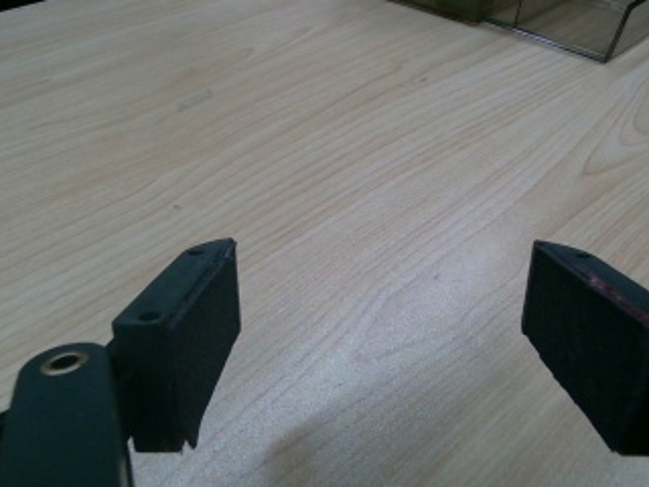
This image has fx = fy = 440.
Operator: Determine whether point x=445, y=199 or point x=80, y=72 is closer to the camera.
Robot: point x=445, y=199
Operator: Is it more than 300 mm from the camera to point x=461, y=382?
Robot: no
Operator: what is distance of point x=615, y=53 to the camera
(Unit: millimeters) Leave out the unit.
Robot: 249
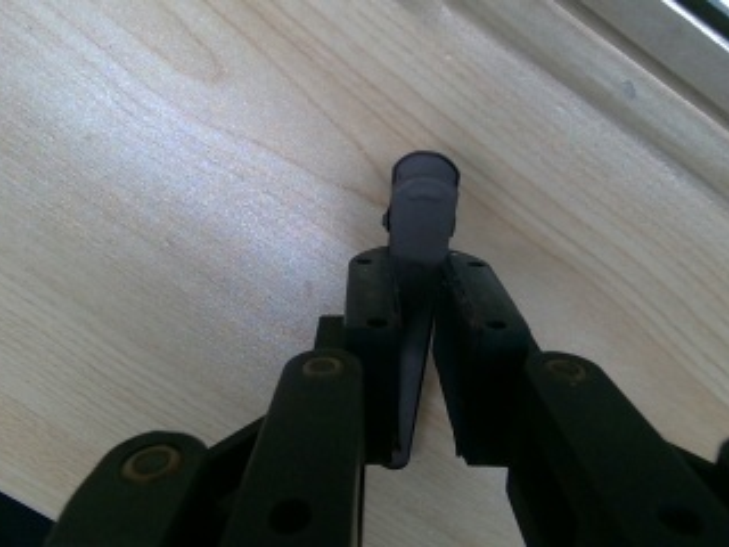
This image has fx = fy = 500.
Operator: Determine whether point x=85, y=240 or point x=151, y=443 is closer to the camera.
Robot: point x=151, y=443
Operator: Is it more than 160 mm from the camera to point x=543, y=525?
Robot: no
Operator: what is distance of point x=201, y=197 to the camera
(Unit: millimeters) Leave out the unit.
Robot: 116
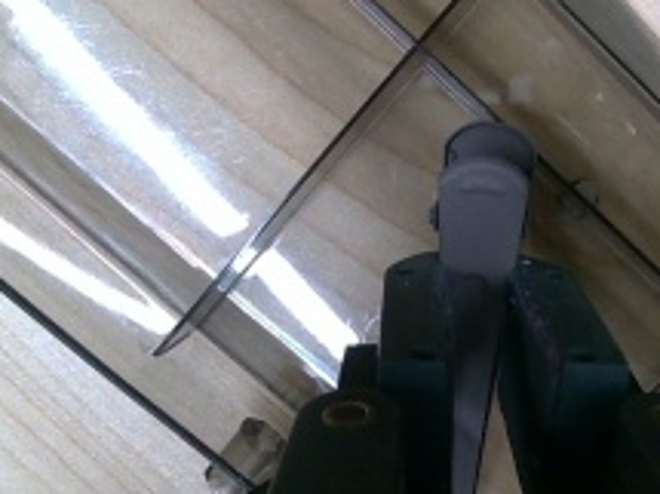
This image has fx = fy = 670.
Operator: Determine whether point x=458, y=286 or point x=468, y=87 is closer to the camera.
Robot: point x=458, y=286
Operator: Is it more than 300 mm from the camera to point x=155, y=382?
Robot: no
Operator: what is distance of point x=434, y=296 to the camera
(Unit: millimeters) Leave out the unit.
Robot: 86
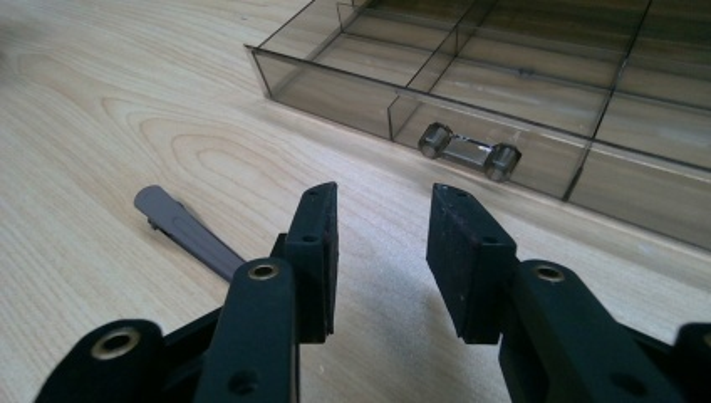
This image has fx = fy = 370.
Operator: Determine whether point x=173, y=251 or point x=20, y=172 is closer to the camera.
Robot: point x=173, y=251
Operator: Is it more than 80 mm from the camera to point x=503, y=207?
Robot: yes
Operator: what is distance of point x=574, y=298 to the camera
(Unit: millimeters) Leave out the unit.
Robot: 60
